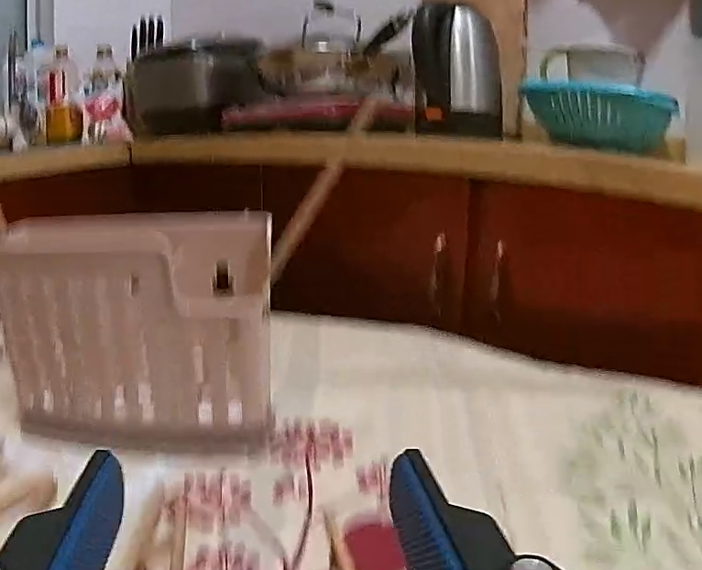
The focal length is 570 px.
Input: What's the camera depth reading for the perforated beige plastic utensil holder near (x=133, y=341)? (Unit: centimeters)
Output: The perforated beige plastic utensil holder near (x=133, y=341) sits about 32.0 cm away.
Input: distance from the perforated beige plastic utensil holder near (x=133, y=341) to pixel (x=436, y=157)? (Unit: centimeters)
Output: They're about 48.6 cm apart.
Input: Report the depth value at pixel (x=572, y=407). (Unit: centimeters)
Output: 42.7 cm, roughly.
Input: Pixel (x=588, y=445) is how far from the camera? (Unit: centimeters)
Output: 37.3 cm or so.
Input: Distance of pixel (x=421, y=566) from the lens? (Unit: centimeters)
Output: Somewhere near 9.3 cm.
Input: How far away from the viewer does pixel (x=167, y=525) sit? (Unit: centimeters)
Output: It's 27.9 cm away.
